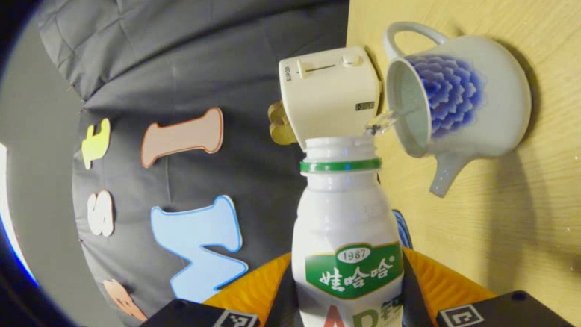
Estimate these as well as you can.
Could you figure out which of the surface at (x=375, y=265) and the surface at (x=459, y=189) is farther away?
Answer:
That would be the surface at (x=459, y=189).
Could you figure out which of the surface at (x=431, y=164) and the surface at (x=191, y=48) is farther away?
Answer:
That would be the surface at (x=191, y=48).
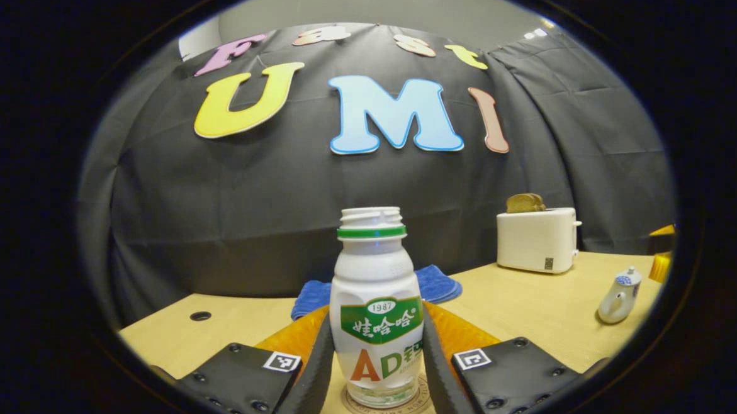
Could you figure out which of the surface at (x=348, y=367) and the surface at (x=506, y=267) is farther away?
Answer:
That would be the surface at (x=506, y=267).
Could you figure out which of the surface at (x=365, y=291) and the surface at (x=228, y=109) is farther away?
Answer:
That would be the surface at (x=228, y=109).
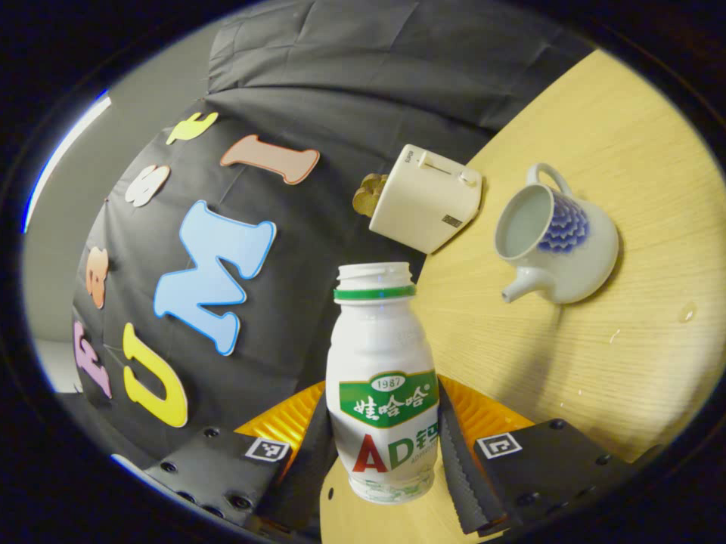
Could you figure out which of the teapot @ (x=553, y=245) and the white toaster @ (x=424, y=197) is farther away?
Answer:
That would be the white toaster.
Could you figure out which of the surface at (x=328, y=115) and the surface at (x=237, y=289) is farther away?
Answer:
That would be the surface at (x=328, y=115).
